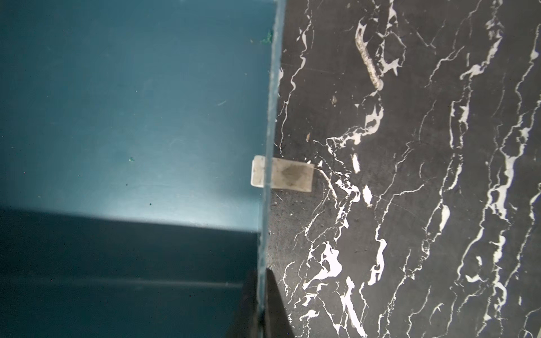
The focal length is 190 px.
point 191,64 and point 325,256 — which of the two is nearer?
point 191,64

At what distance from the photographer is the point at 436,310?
0.220 metres

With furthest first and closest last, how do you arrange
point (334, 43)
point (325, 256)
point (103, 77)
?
1. point (325, 256)
2. point (334, 43)
3. point (103, 77)

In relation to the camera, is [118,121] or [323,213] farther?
[323,213]

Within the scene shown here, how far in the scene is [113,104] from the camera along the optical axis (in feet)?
0.517

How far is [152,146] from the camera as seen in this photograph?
16.3 centimetres

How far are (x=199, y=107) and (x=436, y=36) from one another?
23.5 centimetres

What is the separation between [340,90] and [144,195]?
209 millimetres

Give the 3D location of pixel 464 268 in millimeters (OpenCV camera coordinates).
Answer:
(229, 102, 214)

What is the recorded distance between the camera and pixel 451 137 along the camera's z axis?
0.640 feet

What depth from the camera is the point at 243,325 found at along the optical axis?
61 mm

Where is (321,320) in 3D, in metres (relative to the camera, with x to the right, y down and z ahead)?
(0.069, 0.163, 0.222)

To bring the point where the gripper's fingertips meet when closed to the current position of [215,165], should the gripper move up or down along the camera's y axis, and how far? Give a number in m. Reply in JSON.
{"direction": "up", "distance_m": 0.056}

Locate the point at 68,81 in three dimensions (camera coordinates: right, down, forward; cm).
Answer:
(-15.9, -7.0, 15.6)

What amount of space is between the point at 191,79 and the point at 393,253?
26.7cm

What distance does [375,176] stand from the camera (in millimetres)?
201

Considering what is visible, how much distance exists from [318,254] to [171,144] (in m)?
0.185

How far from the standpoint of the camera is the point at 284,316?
0.210 ft

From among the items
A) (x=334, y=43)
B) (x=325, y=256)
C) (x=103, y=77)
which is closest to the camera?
(x=103, y=77)

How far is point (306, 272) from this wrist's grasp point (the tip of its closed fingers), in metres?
0.141

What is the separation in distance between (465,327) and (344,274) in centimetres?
15.9

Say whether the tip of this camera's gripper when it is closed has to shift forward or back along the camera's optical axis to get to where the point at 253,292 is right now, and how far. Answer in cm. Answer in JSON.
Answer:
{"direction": "back", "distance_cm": 1.9}

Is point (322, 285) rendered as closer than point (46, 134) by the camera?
No

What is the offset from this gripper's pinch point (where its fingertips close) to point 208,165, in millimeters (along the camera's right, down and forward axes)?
(-50, -56, 80)

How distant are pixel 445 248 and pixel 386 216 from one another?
0.256ft

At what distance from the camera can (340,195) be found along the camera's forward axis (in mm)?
203

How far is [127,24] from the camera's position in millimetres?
155
